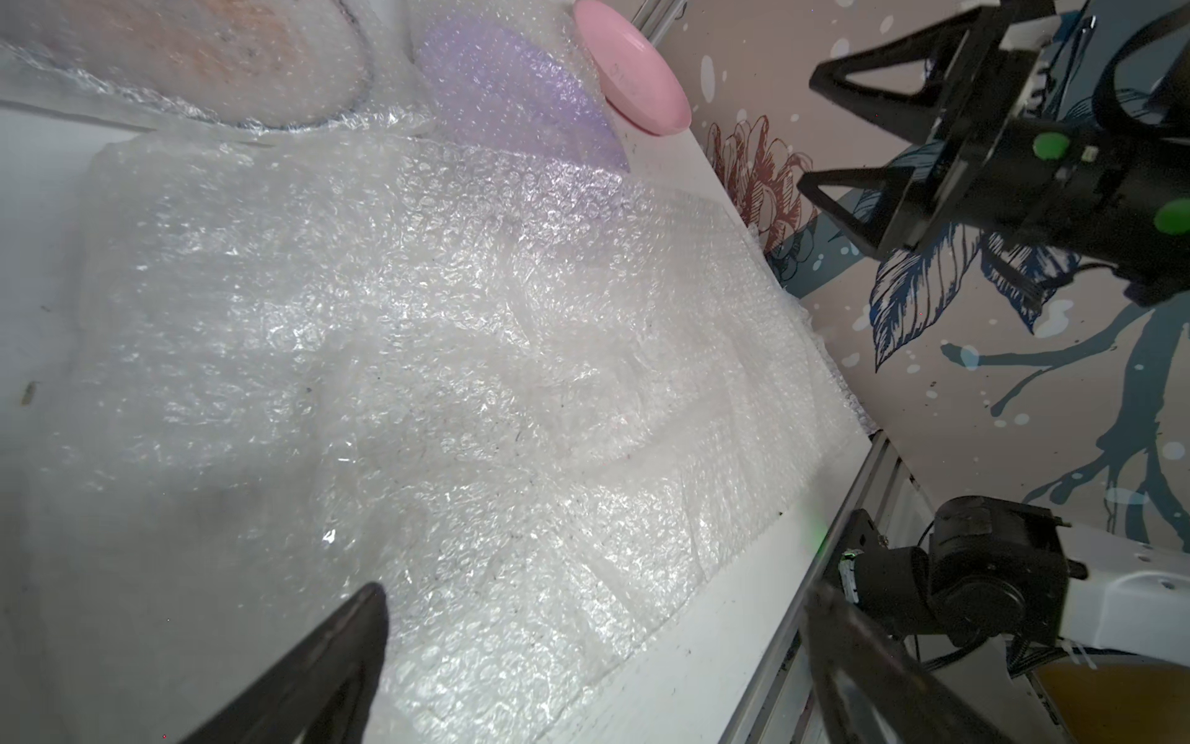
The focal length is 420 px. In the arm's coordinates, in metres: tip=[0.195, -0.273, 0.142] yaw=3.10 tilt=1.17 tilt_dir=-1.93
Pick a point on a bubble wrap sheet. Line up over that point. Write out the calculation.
Bubble wrap sheet: pixel (465, 376)
Going straight down, the gripper lands at: (416, 629)
Error right in the picture ≈ -0.001 m
Error up in the picture ≈ 0.120 m
Picture right, in the arm's axes = (cos(yaw), sin(yaw)) = (cos(3.10), sin(3.10)) = (-0.999, 0.042)
Picture up, in the arm's axes = (-sin(yaw), cos(yaw)) = (-0.042, -0.999)
Move = error right · picture right + error up · picture up = -0.001 · (-0.999, 0.042) + 0.120 · (-0.042, -0.999) = (-0.004, -0.120) m
Target = tip + move = (0.195, -0.273) + (-0.004, -0.120) = (0.191, -0.393) m
Length of the move = √((-0.004)² + (-0.120)²) = 0.120 m
Lined up before the move (within 0.02 m)? 0.120 ≥ 0.02, so no
